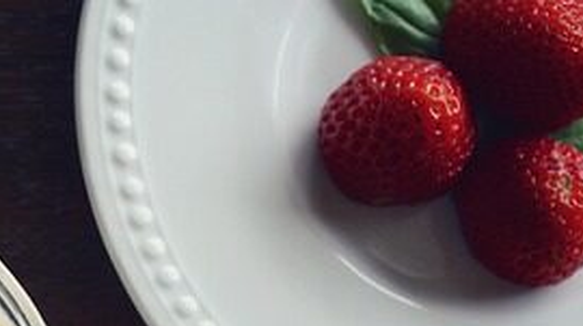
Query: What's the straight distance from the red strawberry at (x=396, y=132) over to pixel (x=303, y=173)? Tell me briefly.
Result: Close to 1 inch.
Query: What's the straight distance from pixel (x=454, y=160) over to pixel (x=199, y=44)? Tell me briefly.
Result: Estimated: 2 inches.
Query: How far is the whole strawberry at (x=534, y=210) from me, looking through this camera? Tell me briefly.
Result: About 21 inches.
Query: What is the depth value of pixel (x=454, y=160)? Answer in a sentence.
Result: I'd estimate 22 inches.
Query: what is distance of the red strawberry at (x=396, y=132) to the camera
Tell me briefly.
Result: Roughly 21 inches.
